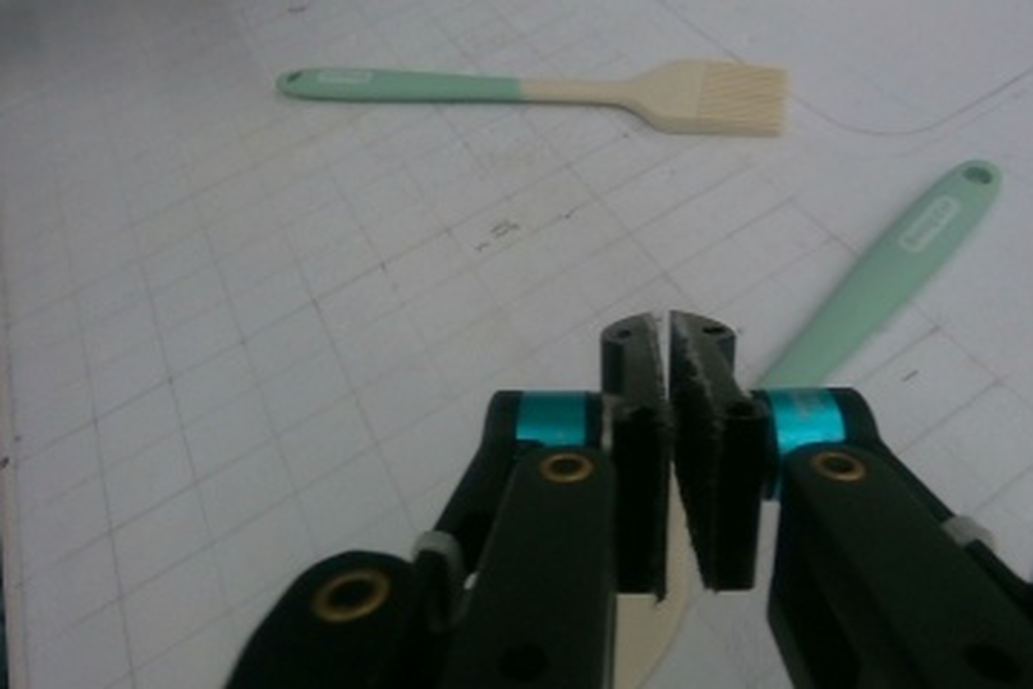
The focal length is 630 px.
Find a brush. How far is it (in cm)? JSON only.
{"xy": [701, 96], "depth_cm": 21.4}
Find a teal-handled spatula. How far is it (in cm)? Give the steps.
Position in the image: (919, 239)
Edges: (859, 259), (905, 302)
Apparent size = √((905 - 859)² + (302 - 259)²) = 63 px
True size ≈ 1.7 cm
Depth = focal length · true size / apparent size = 630 · 1.7 / 63 = 17.0 cm
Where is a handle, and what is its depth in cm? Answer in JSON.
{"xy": [319, 84], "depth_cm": 24.8}
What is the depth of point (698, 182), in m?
0.20
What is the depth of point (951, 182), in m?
0.18
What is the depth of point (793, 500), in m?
0.07
